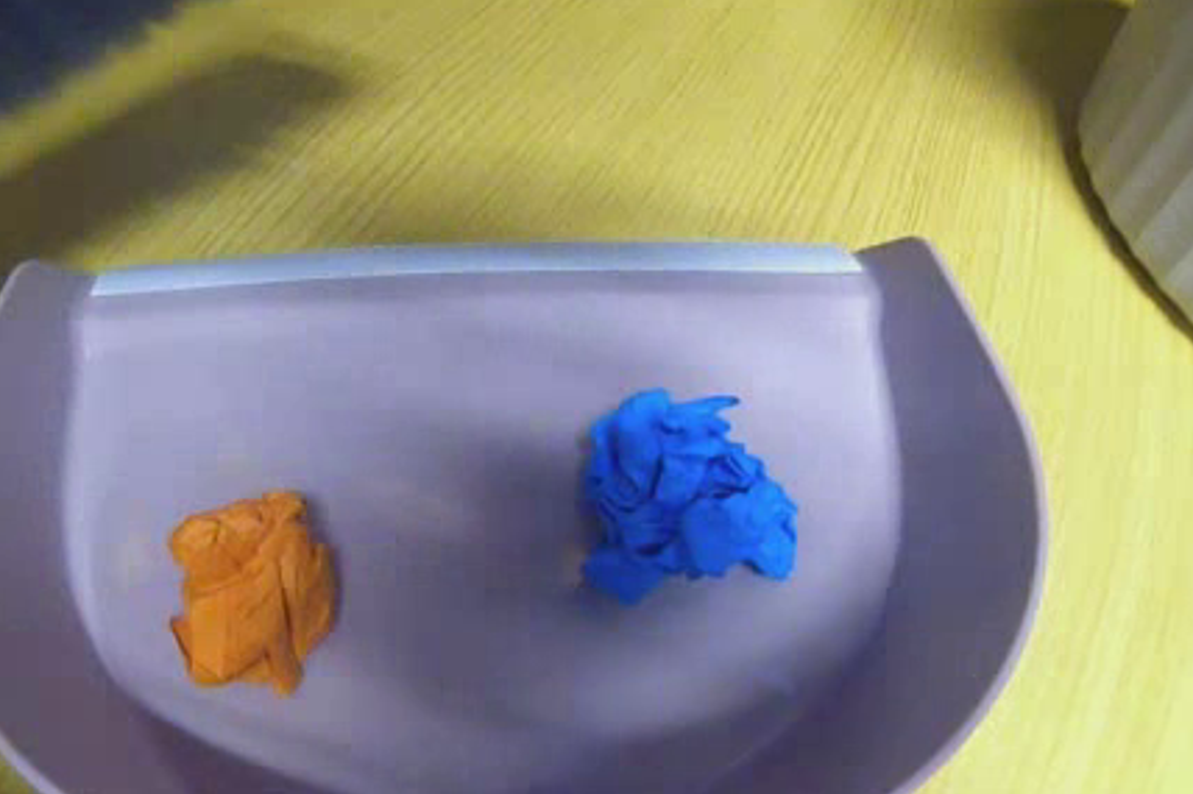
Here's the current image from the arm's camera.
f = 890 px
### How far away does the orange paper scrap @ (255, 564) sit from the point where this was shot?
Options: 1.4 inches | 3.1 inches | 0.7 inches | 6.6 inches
6.6 inches

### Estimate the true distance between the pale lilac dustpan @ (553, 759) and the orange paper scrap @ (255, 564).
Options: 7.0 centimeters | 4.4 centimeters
7.0 centimeters

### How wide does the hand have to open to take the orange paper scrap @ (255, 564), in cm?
2.9 centimeters

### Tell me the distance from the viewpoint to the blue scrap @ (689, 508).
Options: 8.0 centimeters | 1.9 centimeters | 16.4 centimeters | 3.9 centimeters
16.4 centimeters

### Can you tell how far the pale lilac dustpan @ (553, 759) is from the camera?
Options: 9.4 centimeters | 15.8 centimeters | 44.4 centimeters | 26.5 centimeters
15.8 centimeters

